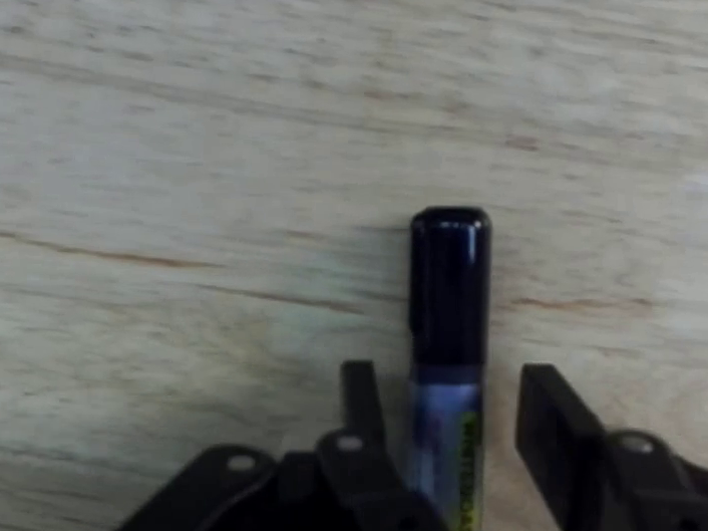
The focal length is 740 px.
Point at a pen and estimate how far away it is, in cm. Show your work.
Position in the image: (450, 372)
Edge pixels: (410, 378), (484, 381)
Apparent size = sqrt((484 - 410)**2 + (381 - 378)**2) = 74 px
True size ~ 1.6 cm
Distance from the camera = focal length * true size / apparent size = 740 * 1.6 / 74 = 16.0 cm
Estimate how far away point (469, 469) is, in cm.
16.7
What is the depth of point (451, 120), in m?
0.173
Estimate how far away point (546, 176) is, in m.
0.175
